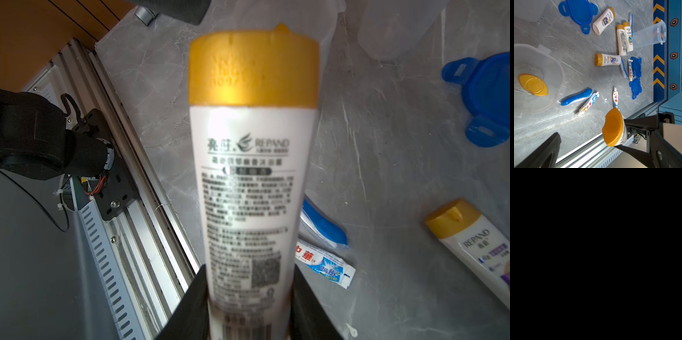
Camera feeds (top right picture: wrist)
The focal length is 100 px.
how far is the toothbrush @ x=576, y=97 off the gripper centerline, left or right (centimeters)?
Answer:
Something like 9.0 centimeters left.
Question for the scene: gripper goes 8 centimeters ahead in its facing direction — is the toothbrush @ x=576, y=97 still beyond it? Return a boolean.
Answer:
true
